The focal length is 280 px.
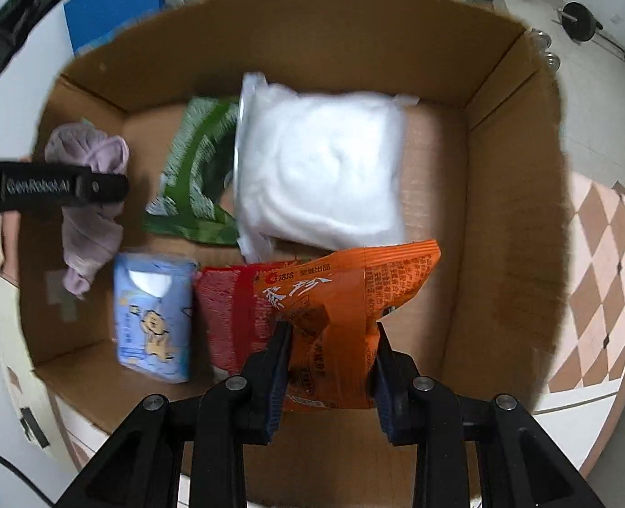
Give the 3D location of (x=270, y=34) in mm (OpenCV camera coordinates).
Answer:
(-26, -125, 123)

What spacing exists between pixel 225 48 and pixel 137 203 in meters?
0.150

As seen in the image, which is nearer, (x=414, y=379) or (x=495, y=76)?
(x=414, y=379)

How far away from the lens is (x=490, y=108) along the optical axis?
0.420ft

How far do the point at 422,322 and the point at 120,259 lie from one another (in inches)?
8.82

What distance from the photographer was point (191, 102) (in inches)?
6.47

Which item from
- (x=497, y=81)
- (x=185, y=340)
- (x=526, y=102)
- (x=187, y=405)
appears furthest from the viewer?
(x=185, y=340)

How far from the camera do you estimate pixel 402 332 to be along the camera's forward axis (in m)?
0.184

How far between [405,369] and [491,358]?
77mm

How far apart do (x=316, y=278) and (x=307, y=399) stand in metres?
0.050

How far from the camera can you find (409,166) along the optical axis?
0.177 m

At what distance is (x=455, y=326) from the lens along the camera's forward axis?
0.564 feet

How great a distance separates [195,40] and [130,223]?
0.533 feet

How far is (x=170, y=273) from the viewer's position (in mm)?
168

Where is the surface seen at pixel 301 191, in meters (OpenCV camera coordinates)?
(-0.005, -0.030, 0.133)

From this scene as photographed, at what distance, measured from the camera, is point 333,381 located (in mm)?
94

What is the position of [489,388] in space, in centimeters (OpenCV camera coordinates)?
(9.2, 7.1, 11.4)

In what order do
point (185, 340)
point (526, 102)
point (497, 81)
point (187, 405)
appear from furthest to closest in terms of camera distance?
1. point (185, 340)
2. point (497, 81)
3. point (526, 102)
4. point (187, 405)

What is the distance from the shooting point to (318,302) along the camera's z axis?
96 millimetres

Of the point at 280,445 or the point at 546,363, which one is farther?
the point at 280,445

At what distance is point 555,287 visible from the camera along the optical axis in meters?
0.080

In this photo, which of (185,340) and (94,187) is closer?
(94,187)

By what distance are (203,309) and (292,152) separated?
11.1 cm
